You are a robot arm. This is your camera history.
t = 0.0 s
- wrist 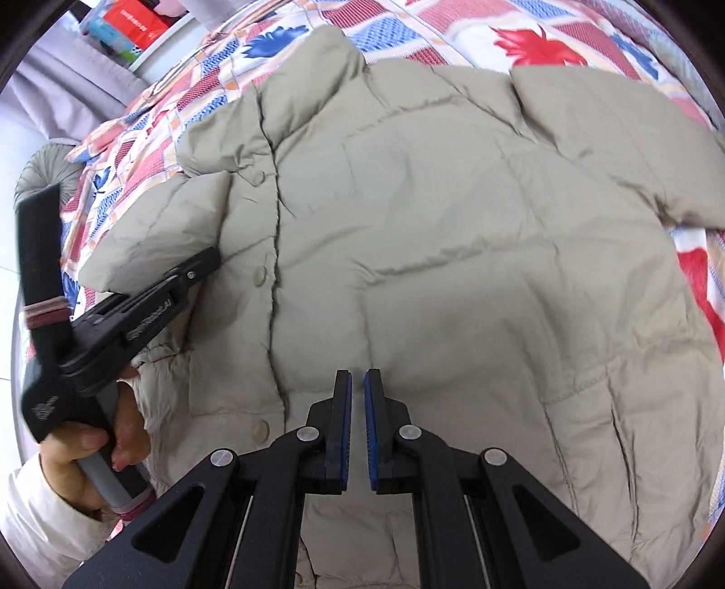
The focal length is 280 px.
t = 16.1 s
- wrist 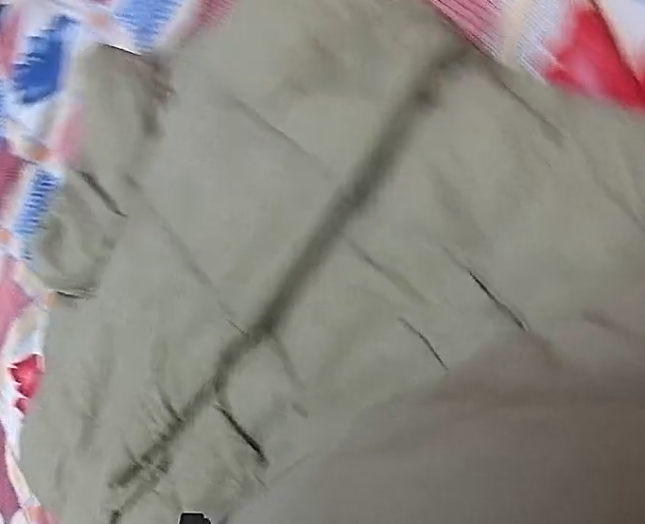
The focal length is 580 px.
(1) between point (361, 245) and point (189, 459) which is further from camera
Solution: point (189, 459)
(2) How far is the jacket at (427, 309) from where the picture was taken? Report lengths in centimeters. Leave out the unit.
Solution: 25.6
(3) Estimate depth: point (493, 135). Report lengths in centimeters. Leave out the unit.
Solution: 23.6
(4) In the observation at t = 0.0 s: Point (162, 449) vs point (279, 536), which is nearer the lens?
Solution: point (279, 536)
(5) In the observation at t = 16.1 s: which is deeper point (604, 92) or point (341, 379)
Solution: point (341, 379)
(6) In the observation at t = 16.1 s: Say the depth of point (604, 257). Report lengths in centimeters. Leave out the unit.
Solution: 20.0
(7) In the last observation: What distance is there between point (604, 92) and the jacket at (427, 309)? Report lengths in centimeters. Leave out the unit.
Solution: 12.6
